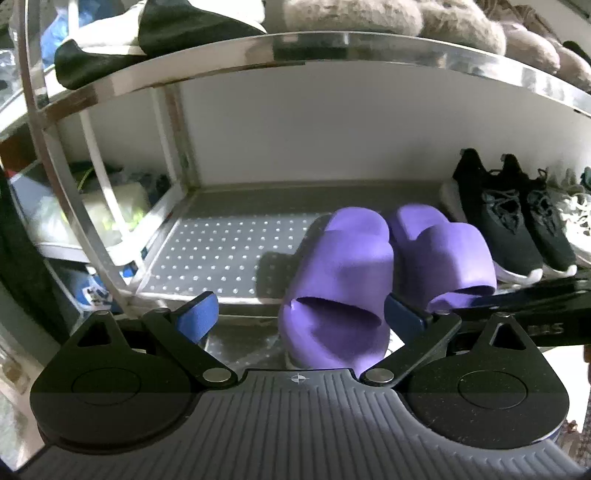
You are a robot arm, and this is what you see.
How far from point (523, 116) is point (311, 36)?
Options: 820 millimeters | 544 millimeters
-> 544 millimeters
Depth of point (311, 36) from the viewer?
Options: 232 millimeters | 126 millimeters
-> 126 millimeters
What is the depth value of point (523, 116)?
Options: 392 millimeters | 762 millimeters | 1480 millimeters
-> 392 millimeters
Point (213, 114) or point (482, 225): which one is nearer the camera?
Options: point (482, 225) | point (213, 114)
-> point (482, 225)
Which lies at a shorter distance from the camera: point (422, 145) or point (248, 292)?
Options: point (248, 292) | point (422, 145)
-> point (248, 292)
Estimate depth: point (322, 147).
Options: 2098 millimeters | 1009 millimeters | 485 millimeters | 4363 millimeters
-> 485 millimeters
